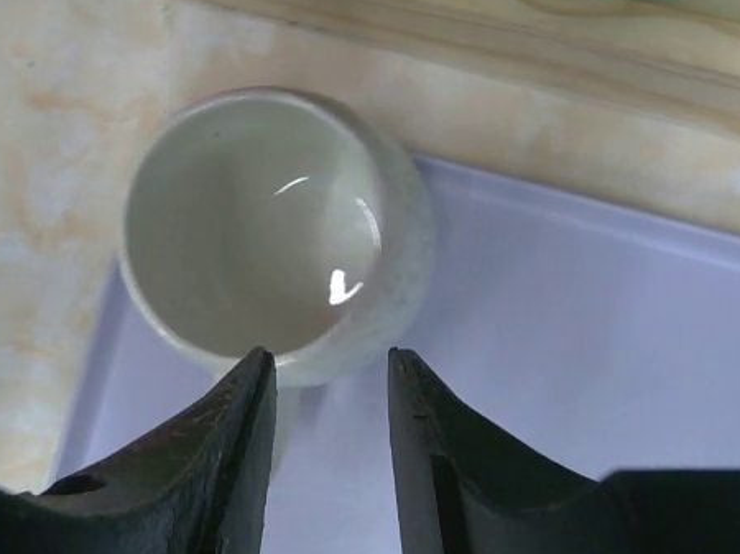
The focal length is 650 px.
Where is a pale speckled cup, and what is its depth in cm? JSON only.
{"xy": [260, 222], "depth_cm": 22.0}
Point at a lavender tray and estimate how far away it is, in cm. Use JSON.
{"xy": [614, 337], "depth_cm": 24.0}
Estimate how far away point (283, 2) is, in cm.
24.6
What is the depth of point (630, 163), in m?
0.243
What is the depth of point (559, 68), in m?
0.225
